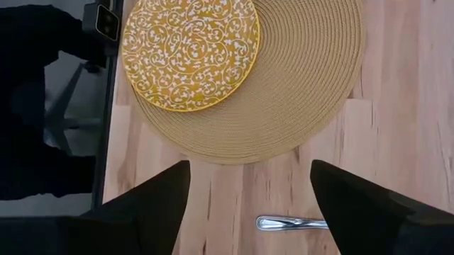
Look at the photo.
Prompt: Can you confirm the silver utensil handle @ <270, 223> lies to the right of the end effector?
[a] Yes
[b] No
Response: [a] Yes

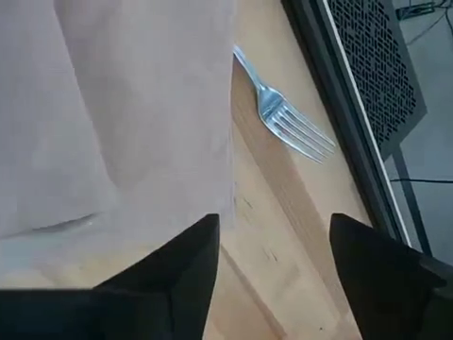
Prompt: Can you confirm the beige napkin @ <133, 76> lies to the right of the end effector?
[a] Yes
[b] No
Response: [b] No

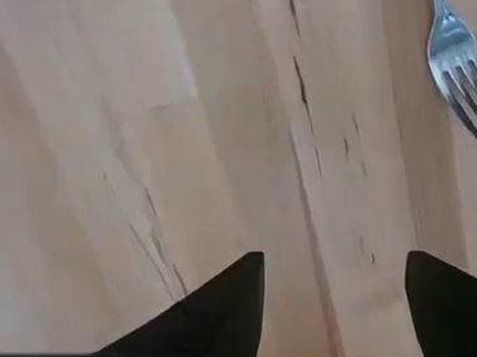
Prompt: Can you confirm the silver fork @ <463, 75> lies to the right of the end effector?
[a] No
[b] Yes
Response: [b] Yes

